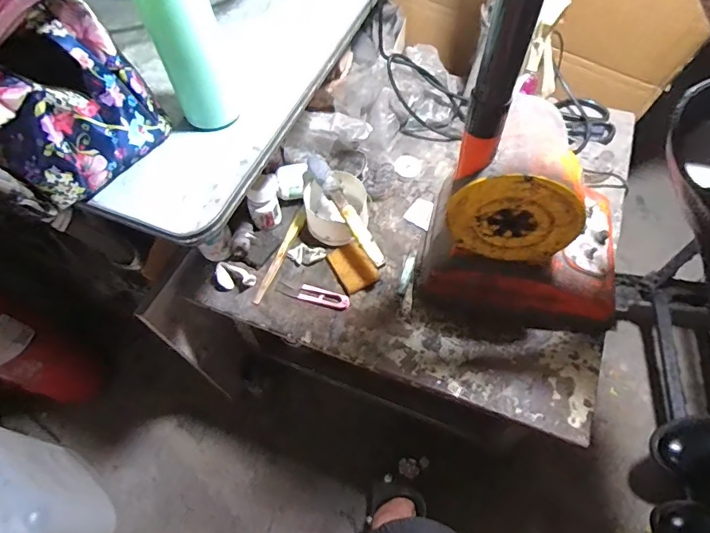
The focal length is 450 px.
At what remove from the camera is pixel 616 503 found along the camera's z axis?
2.683 ft

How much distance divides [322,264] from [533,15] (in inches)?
15.96

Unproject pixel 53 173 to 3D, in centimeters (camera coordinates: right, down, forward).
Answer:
(-28.9, -8.9, 42.8)

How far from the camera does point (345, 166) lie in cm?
70.4

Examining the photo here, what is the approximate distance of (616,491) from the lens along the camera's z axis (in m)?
0.827

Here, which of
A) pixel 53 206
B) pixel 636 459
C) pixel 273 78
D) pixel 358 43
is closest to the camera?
pixel 53 206

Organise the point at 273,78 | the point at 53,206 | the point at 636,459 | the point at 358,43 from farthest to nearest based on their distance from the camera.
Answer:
the point at 636,459 → the point at 358,43 → the point at 273,78 → the point at 53,206

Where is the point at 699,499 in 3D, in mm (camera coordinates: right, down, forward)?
(532, 360, 693)

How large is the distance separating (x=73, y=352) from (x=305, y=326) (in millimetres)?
509

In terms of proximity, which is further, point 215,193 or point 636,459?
point 636,459

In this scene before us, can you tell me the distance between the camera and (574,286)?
1.673 ft

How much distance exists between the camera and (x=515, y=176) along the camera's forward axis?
0.411 m

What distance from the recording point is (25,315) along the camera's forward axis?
0.722m

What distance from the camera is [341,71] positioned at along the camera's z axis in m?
0.656

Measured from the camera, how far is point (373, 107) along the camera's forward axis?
688 mm

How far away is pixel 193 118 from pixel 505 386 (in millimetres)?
478

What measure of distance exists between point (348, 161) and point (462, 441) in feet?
1.859

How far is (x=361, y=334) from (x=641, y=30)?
75.0 centimetres

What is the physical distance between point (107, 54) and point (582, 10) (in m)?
0.765

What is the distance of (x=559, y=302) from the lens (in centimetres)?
52.7

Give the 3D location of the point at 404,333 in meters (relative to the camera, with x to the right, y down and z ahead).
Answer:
(0.064, 0.086, 0.578)

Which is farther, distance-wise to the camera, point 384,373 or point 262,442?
point 262,442

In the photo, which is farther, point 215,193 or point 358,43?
point 358,43
